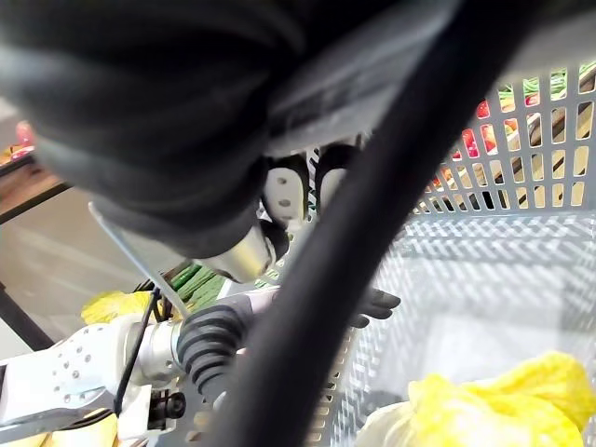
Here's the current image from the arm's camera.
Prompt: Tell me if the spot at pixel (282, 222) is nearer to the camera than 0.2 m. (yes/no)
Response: yes

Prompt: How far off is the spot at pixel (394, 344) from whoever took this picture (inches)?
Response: 12.1 in

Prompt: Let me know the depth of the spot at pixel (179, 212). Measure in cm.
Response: 6.8 cm

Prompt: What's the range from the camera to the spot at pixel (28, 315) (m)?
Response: 0.760 m

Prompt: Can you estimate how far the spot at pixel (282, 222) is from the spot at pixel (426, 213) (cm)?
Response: 30.3 cm

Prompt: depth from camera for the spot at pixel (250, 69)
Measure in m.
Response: 0.056 m

